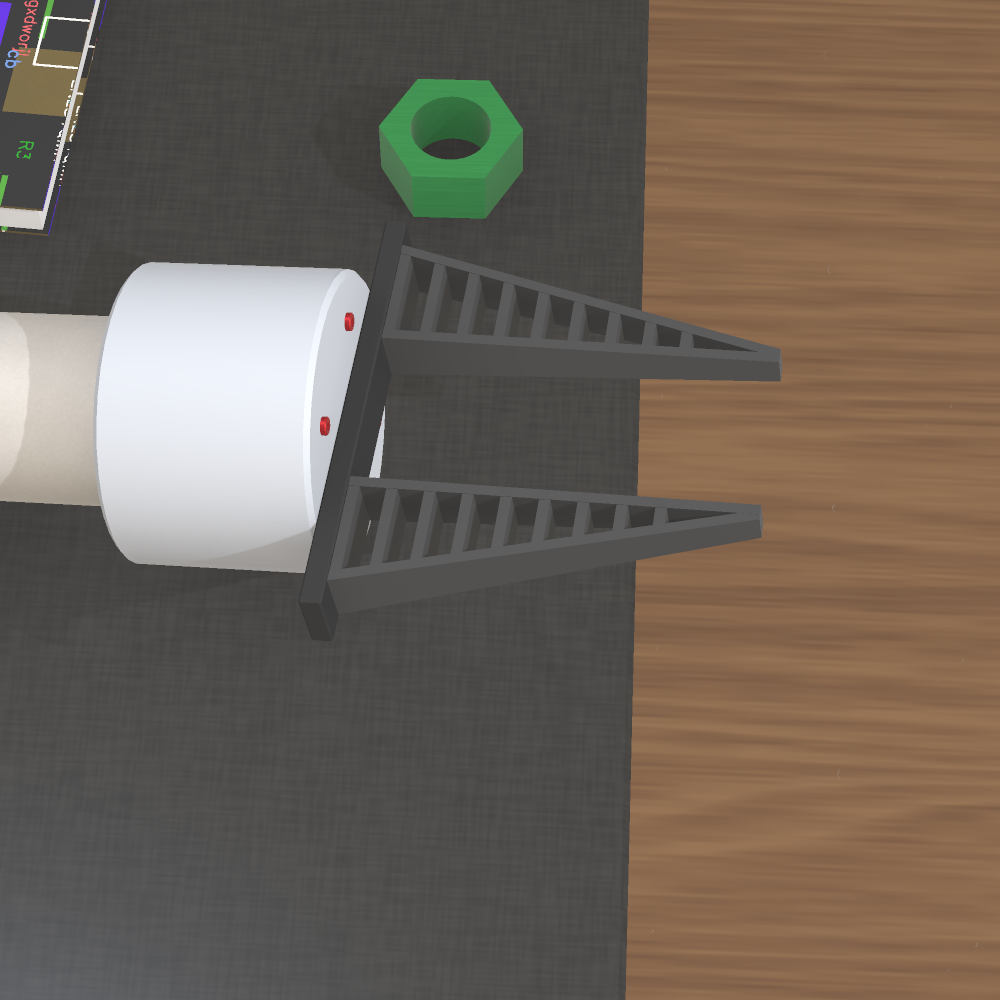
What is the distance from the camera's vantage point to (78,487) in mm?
743

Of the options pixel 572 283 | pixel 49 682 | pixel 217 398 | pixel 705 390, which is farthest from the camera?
pixel 705 390

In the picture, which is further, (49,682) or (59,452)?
(49,682)

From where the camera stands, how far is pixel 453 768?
771 mm

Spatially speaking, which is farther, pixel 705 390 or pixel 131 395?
pixel 705 390

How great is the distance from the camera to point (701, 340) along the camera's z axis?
74.0cm

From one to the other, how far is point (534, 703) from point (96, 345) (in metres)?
0.16

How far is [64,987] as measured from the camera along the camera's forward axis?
73.8 centimetres

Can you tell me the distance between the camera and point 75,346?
738 millimetres

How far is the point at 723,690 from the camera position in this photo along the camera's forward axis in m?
1.52

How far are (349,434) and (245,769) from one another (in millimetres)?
105

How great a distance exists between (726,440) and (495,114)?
0.76 meters

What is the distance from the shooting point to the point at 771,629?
1.54 meters

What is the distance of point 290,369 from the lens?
2.320 feet

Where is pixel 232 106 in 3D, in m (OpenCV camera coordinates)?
(-0.085, -0.125, 0.895)

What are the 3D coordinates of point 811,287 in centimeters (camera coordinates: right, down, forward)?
(18.5, -12.6, 166.7)

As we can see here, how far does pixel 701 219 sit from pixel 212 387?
1.01 m
